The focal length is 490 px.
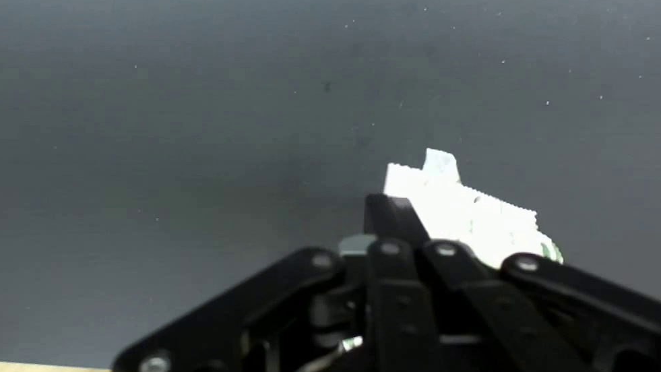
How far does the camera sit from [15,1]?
0.387 metres

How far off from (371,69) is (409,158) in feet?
0.301

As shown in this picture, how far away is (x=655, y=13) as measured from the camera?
42.1cm

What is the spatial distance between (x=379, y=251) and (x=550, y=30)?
1.215 feet

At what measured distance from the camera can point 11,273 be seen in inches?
19.37

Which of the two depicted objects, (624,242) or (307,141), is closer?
(307,141)

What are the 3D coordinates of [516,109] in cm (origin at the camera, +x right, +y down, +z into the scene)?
(16.5, -6.8, 44.9)

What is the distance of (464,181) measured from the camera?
0.474m

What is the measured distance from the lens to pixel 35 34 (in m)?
0.399

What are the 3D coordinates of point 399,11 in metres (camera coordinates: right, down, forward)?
(0.057, -0.144, 0.408)

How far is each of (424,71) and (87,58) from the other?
0.290m

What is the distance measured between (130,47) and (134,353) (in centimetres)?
37.7

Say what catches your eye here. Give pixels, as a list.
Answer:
- cloth (468, 212)

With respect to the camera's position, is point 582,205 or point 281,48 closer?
point 281,48

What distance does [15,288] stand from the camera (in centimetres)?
50.1

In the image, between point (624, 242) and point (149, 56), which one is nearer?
point (149, 56)

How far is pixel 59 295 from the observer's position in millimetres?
506

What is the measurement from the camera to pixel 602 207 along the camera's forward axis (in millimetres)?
493
